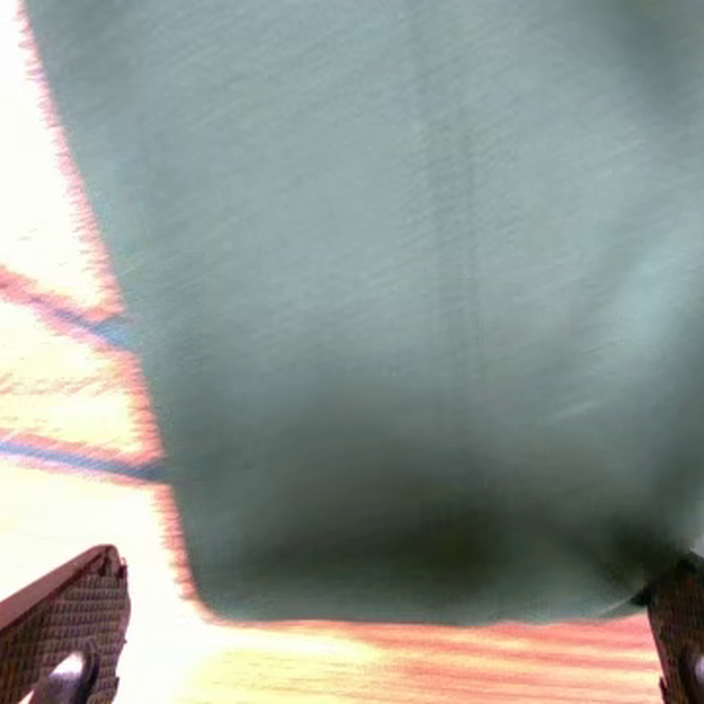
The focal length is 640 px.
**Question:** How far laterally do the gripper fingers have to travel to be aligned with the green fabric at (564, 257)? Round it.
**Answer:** right by 2 centimetres

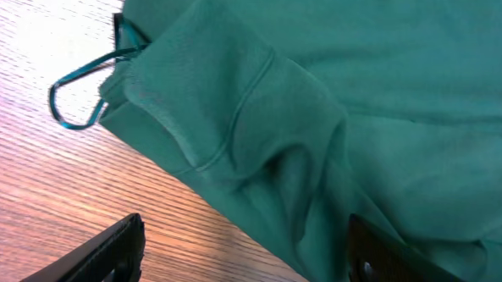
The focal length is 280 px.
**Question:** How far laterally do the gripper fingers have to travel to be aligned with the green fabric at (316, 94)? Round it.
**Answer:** right by 4 centimetres

